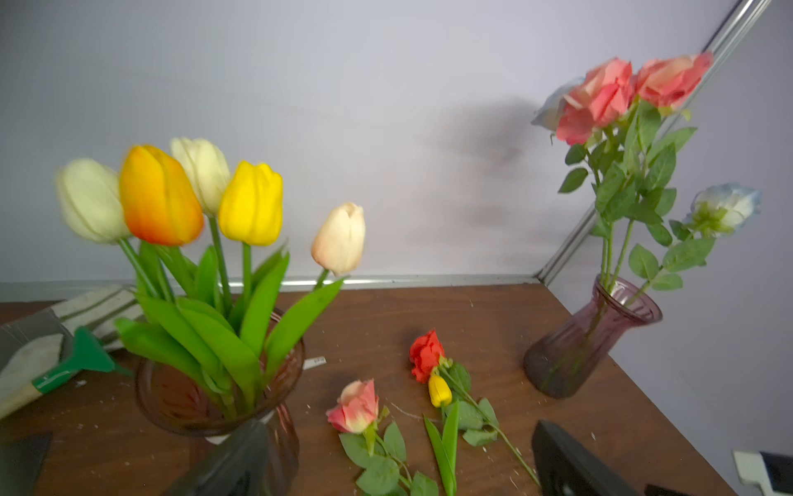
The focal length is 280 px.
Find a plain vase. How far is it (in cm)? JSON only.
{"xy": [560, 360], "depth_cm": 49.0}
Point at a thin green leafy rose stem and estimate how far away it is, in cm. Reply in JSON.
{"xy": [455, 385], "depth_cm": 46.7}
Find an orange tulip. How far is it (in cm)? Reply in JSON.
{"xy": [163, 215], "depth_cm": 13.3}
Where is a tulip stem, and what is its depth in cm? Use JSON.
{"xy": [125, 245], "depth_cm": 16.8}
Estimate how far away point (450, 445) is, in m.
0.389
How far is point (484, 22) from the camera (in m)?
0.384
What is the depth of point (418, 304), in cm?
60.5
